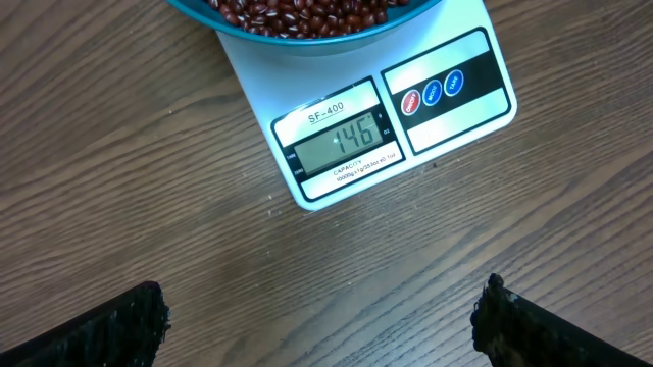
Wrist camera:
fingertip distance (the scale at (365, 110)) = 5 in.
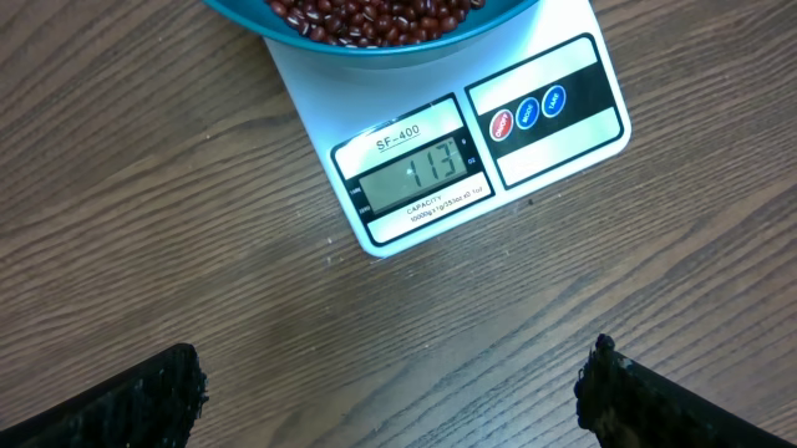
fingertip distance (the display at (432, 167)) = 5 in.
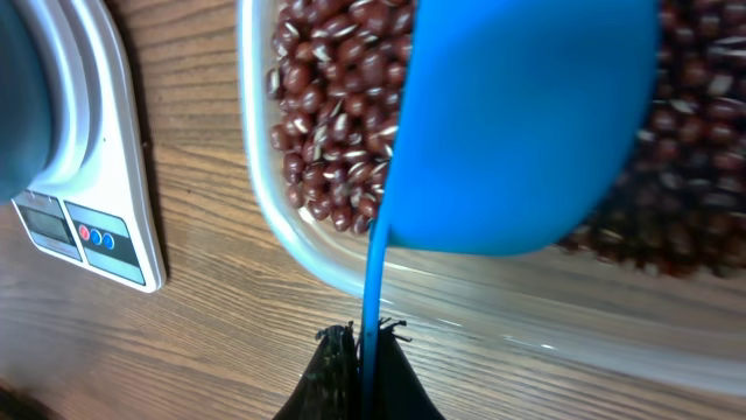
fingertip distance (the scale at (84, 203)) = 10 in.
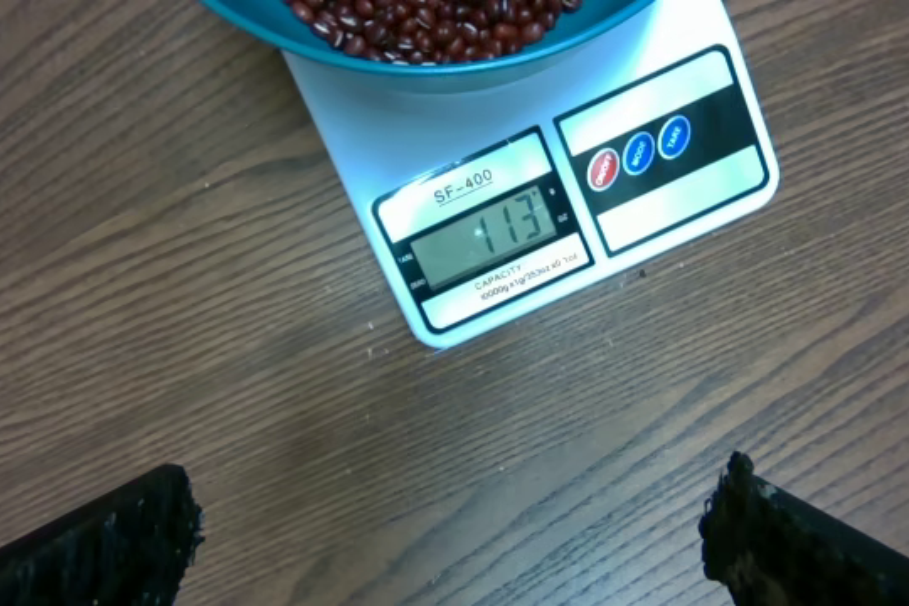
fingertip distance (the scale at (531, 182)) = 5 in.
